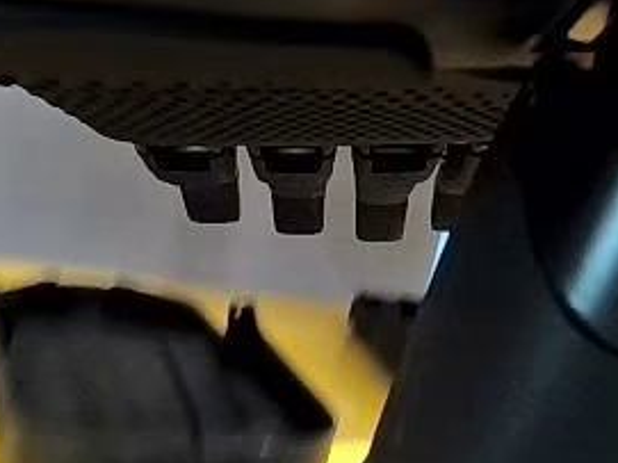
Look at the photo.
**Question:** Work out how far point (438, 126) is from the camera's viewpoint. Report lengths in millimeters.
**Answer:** 87 millimeters

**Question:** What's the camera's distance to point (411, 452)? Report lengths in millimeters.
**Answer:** 67 millimeters

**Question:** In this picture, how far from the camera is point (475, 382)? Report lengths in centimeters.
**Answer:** 6.0 centimeters

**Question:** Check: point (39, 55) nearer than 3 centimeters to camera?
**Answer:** no

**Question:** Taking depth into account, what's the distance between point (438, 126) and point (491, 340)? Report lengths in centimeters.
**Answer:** 3.6 centimeters

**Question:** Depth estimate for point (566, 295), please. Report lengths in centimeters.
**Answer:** 5.3 centimeters

